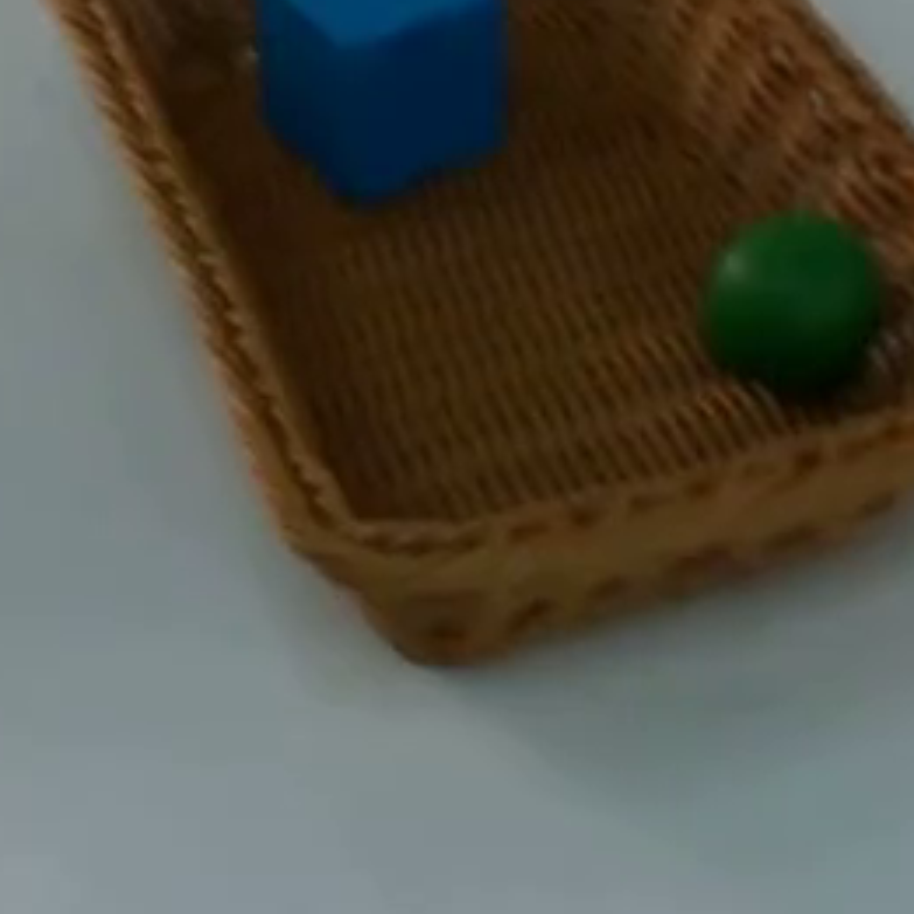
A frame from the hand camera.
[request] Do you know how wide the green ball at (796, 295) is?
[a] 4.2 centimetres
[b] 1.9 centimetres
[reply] [a]
